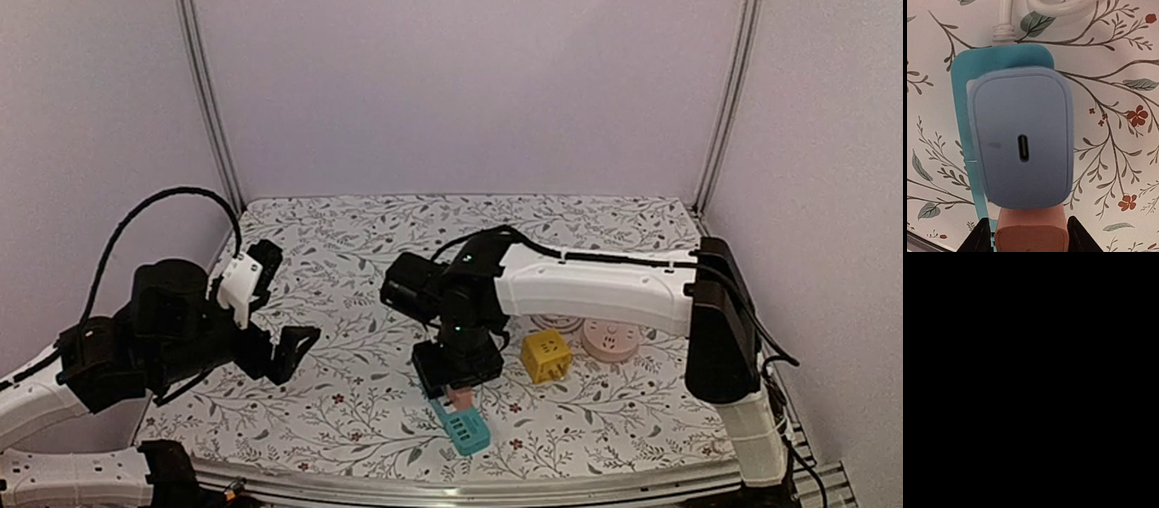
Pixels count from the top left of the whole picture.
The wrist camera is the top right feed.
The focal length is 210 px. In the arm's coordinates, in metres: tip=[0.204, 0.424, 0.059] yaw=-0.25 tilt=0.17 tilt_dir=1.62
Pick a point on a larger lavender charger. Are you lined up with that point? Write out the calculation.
Larger lavender charger: at (1020, 147)
Spot straight below the gripper: (1028, 226)
Offset right in the picture ≈ 0.000 m
Offset up in the picture ≈ 0.054 m
Picture right, in the arm's axes = (cos(yaw), sin(yaw)) = (cos(-0.25), sin(-0.25)) = (0.969, -0.247)
Picture up, in the arm's axes = (-sin(yaw), cos(yaw)) = (0.247, 0.969)
Move = offset right × picture right + offset up × picture up = 0.000 × (0.969, -0.247) + 0.054 × (0.247, 0.969) = (0.013, 0.052) m
Goal = tip + move = (0.204, 0.424) + (0.013, 0.052) = (0.217, 0.476) m
Length of the move = √(0.013² + 0.052²) = 0.054 m
Lined up (within 0.02 m)? 0.054 ≥ 0.02, so no
